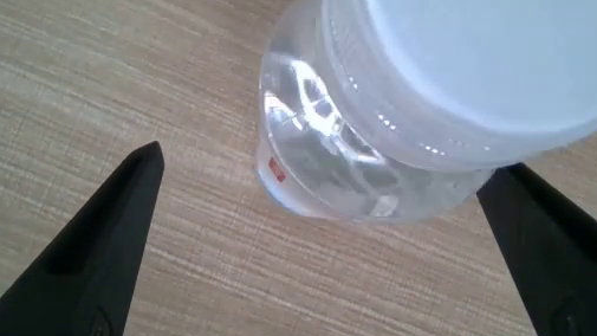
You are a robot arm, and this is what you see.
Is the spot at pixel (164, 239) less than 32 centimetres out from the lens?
Yes.
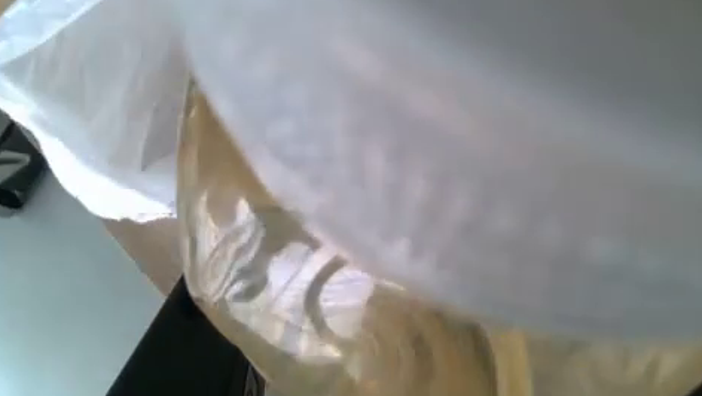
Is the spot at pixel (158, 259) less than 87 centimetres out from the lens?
Yes.
